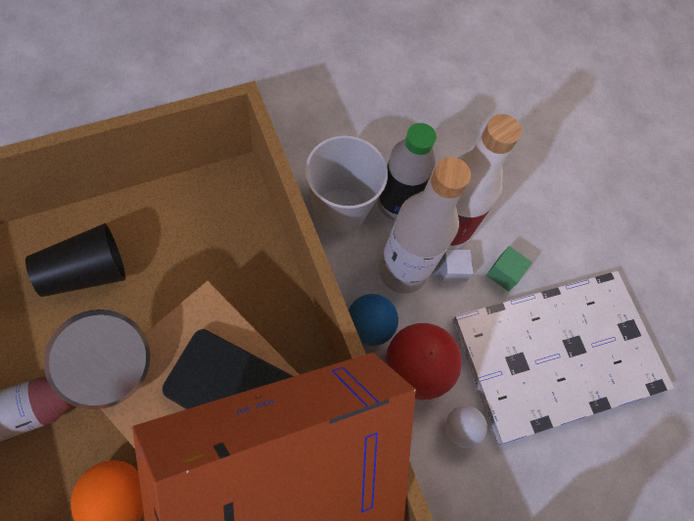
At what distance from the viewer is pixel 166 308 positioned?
2.174ft

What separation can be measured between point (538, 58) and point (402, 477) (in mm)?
625

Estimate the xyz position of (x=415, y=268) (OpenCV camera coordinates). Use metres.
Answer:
(0.071, 0.009, 0.621)

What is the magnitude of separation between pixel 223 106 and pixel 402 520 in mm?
446

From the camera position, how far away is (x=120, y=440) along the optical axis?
2.000 feet

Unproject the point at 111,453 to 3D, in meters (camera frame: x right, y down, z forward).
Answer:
(-0.238, 0.195, 0.604)

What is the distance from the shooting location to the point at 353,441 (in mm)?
443

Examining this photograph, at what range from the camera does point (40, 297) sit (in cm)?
65.5

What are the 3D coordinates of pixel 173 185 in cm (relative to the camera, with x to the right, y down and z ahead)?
(-20.8, -9.0, 71.8)

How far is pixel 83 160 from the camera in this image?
0.633 m

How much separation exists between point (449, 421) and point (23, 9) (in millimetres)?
757

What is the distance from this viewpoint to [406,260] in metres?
0.608

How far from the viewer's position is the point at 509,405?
2.118 feet

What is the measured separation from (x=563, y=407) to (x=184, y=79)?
0.610m

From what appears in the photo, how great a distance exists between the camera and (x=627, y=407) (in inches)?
26.48

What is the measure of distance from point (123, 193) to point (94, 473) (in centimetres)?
32.1

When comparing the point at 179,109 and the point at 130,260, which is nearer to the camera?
the point at 179,109

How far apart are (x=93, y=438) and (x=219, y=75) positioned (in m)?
0.467

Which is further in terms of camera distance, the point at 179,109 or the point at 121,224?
the point at 121,224

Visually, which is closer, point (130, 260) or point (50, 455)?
point (50, 455)

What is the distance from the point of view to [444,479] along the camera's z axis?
0.627 metres
